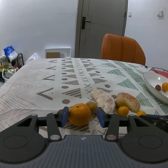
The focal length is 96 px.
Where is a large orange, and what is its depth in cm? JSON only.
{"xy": [80, 113], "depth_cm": 15.4}
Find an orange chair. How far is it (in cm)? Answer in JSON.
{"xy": [122, 50], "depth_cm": 75.6}
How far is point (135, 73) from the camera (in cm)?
38.7
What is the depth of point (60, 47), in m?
1.516
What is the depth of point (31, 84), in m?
0.258
